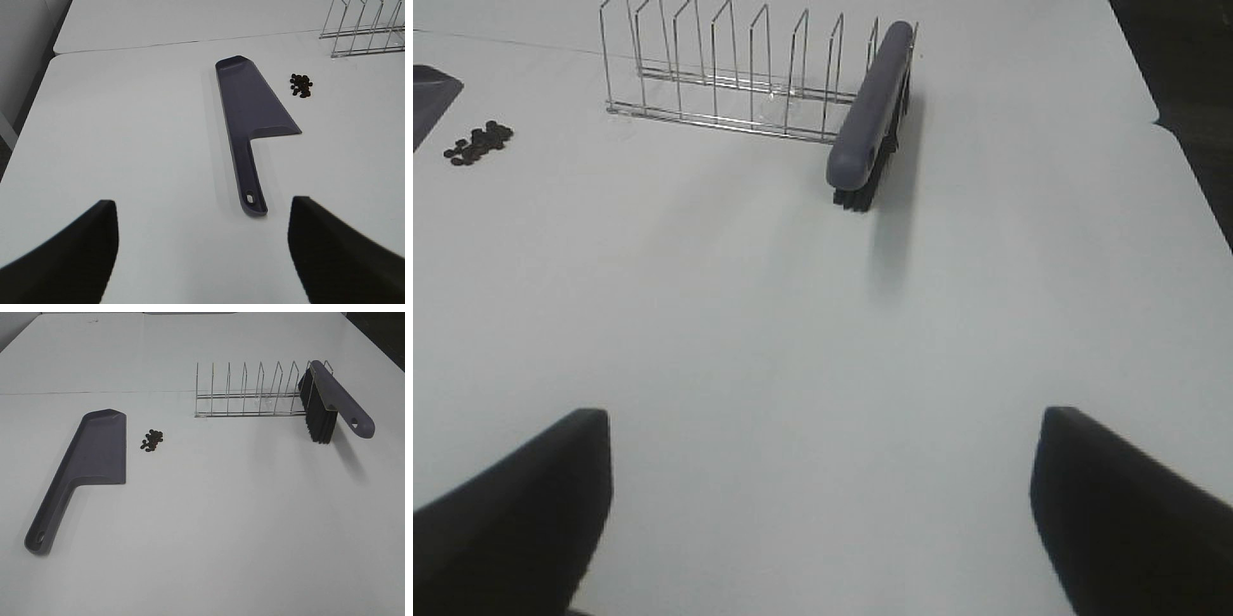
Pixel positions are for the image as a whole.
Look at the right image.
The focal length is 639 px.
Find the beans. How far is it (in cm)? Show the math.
Position in the image: (477, 143)
Edges: (450, 161), (507, 127)
Size in pixels = √((507 − 450)² + (161 − 127)²) = 66 px
Physical size ≈ 6.2 cm
Distance = focal length × physical size ÷ size in pixels = 639 × 6.2 ÷ 66 = 60.0 cm
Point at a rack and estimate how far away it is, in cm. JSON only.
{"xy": [735, 70], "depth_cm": 72.3}
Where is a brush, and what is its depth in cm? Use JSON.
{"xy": [870, 108], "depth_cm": 46.0}
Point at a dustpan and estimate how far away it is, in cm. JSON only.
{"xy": [429, 97], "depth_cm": 63.7}
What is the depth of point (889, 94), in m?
0.495
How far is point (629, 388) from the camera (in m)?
0.422
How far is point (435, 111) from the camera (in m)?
0.620
